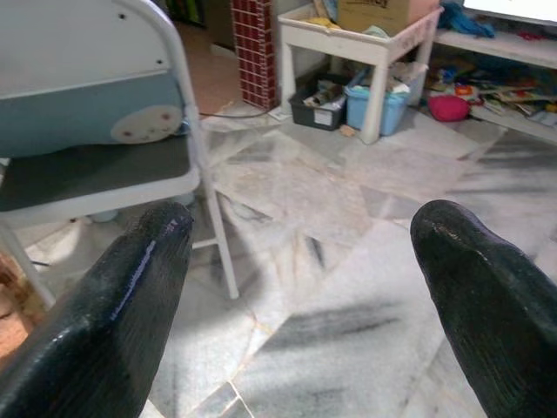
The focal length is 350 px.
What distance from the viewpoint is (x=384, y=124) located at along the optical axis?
1358 mm

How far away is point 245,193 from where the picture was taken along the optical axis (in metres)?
1.201

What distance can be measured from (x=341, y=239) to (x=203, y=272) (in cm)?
40.9

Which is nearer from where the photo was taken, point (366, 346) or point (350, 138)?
point (366, 346)

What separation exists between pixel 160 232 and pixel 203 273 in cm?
93.9

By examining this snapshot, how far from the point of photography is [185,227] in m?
0.093

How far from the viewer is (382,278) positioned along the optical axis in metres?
0.948

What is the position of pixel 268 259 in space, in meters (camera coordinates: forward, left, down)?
(1.008, 0.028, 0.153)

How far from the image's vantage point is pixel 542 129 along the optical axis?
1.349 m

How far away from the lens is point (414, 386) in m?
0.762

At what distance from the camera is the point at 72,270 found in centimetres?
99.9

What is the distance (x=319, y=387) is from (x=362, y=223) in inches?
19.42

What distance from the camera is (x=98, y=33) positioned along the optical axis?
49.3 centimetres

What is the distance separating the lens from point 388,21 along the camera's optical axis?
4.012ft

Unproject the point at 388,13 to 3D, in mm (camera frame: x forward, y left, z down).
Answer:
(1210, -378, -658)

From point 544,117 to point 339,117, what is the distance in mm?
787

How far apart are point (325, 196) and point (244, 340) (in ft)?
1.752

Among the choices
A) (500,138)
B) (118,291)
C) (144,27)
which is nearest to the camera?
(118,291)

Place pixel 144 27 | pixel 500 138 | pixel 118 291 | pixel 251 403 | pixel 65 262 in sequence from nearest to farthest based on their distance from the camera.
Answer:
pixel 118 291 < pixel 144 27 < pixel 251 403 < pixel 65 262 < pixel 500 138

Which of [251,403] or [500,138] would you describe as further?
[500,138]

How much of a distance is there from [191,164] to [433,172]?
2.939ft

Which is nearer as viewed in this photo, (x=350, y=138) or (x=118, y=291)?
(x=118, y=291)

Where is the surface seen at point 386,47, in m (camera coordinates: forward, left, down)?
(1.132, -0.348, -0.506)
